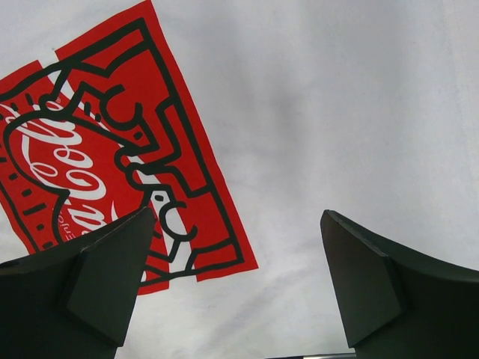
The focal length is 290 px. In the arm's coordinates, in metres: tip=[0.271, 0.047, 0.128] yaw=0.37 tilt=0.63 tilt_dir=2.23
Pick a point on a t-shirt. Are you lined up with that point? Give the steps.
T-shirt: pixel (240, 117)
Spot straight below the gripper: (263, 164)
Gap right in the picture: about -0.021 m
Gap up in the picture: about 0.040 m
Picture right, in the arm's axes = (cos(yaw), sin(yaw)) = (cos(0.37), sin(0.37)) = (0.932, 0.362)
Picture up, in the arm's axes = (-sin(yaw), cos(yaw)) = (-0.362, 0.932)
Move = gap right * picture right + gap up * picture up = -0.021 * (0.932, 0.362) + 0.040 * (-0.362, 0.932) = (-0.034, 0.030) m
Target = tip + move = (0.271, 0.047) + (-0.034, 0.030) = (0.237, 0.077) m
Length of the move = sqrt((-0.034)^2 + 0.030^2) = 0.045 m
Lined up (within 0.02 m)? 0.045 >= 0.02, so no
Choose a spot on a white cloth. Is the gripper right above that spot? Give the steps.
White cloth: pixel (338, 105)
Spot straight below the gripper: (263, 164)
Gap right in the picture: about 0.058 m
Gap up in the picture: about 0.053 m
Picture right, in the arm's axes = (cos(yaw), sin(yaw)) = (cos(0.37), sin(0.37)) = (0.932, 0.362)
Picture up, in the arm's axes = (-sin(yaw), cos(yaw)) = (-0.362, 0.932)
Move = gap right * picture right + gap up * picture up = 0.058 * (0.932, 0.362) + 0.053 * (-0.362, 0.932) = (0.035, 0.070) m
Target = tip + move = (0.271, 0.047) + (0.035, 0.070) = (0.306, 0.117) m
Length of the move = sqrt(0.035^2 + 0.070^2) = 0.078 m
Lined up (within 0.02 m)? 0.078 >= 0.02, so no
